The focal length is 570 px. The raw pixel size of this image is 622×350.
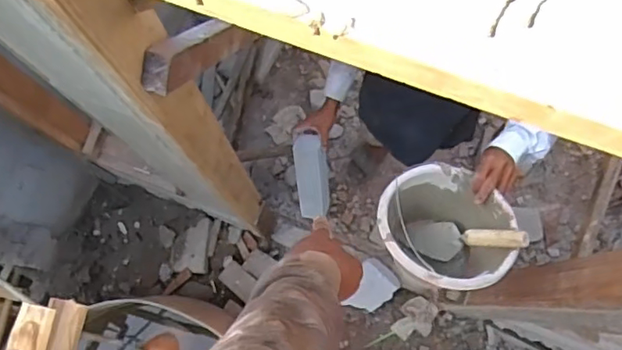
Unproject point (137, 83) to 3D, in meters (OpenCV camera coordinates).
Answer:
(-0.236, -0.125, 0.783)

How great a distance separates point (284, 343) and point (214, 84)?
2.579 meters

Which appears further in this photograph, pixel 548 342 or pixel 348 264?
pixel 548 342

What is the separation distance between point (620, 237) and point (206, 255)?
1901 millimetres

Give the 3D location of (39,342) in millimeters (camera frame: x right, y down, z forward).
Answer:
(-273, 169, 578)

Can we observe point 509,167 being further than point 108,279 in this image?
No

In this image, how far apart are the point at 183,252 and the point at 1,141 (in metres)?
0.947

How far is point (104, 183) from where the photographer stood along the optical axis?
2.743m

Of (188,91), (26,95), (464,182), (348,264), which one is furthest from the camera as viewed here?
(26,95)

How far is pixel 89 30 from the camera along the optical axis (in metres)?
0.626

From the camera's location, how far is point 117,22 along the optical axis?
2.212ft

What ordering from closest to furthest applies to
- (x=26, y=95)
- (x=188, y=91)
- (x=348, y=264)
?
(x=348, y=264)
(x=188, y=91)
(x=26, y=95)

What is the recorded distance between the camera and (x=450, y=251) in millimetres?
1165

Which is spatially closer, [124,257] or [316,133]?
[316,133]

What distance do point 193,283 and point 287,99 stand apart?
3.237ft

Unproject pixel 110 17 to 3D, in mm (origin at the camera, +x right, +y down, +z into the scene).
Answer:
(-227, -178, 649)

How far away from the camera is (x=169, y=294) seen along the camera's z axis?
2698 millimetres

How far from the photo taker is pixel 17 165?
85.05 inches

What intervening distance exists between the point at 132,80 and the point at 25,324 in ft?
1.125

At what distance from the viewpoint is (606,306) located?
1013 mm

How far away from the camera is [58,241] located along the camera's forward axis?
2680mm

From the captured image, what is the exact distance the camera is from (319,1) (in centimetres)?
40.6

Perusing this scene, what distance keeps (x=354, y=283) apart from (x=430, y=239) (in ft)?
2.033
